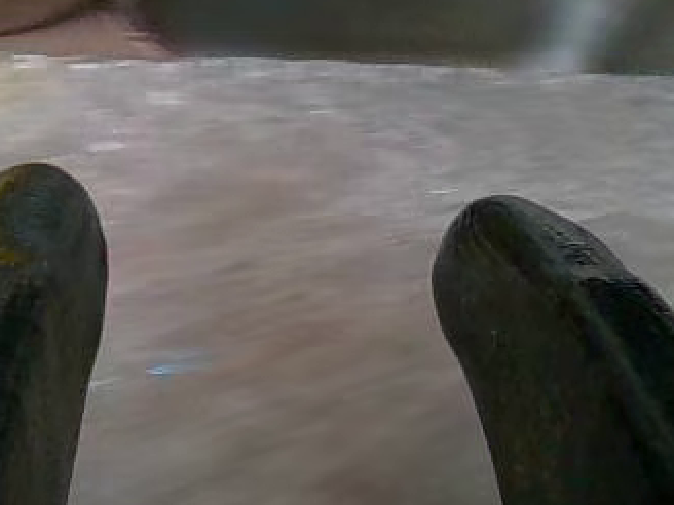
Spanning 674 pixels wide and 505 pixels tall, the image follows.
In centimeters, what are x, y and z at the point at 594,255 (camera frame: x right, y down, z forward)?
(2.6, 0.0, 8.8)

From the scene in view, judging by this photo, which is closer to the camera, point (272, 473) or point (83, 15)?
point (272, 473)

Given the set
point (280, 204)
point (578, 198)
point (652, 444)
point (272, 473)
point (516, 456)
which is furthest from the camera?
point (578, 198)

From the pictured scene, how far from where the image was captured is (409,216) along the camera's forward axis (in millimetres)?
165

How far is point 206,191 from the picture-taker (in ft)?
0.51

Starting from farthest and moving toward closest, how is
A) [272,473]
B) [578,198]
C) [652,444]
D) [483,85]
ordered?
1. [483,85]
2. [578,198]
3. [272,473]
4. [652,444]

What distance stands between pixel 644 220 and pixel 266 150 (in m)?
0.08

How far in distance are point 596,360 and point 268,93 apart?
13.2cm

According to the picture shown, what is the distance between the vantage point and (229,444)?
0.11m

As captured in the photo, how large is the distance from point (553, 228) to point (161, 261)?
2.69 inches

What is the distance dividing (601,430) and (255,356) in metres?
0.06

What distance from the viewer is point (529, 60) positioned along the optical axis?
2.056ft

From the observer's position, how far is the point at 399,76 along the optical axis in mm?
213

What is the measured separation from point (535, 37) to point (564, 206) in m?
0.47

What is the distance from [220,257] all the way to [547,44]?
52.9 centimetres

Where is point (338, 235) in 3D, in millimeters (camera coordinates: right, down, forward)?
(0, -3, 155)

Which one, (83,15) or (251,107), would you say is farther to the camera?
(83,15)

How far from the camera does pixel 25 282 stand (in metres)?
0.07

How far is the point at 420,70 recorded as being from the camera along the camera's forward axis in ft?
0.72

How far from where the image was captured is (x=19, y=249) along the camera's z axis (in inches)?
3.06

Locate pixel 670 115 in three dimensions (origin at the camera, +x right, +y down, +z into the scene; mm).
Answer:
(86, -36, 229)

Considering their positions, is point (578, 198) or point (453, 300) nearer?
point (453, 300)

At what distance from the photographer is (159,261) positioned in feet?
0.45
